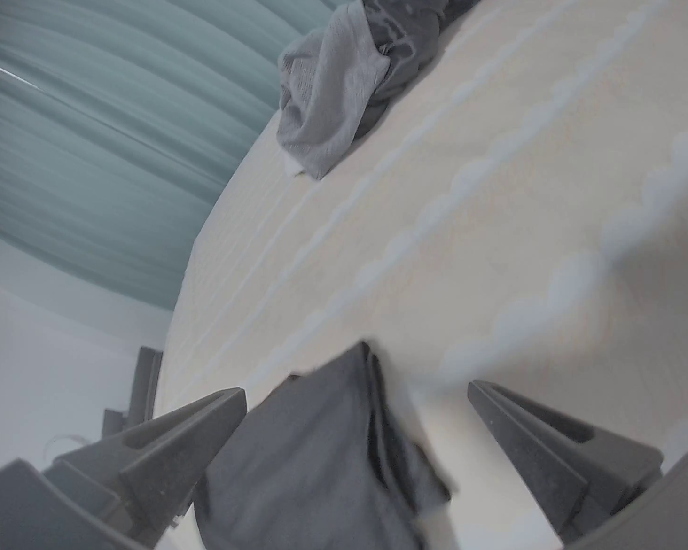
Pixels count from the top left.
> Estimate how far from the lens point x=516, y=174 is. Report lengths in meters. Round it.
From where the picture was taken, point x=516, y=174 is about 0.10 meters away.
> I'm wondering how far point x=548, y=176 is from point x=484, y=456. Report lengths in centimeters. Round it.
Taking depth into account, point x=484, y=456 and point x=548, y=176 are 13 centimeters apart.
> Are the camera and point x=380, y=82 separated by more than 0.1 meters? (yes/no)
Yes
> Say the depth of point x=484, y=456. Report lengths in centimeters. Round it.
The depth of point x=484, y=456 is 7 centimeters.
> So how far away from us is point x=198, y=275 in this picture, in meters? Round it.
The distance between the lens and point x=198, y=275 is 0.74 meters.
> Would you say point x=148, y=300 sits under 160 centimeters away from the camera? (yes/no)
No
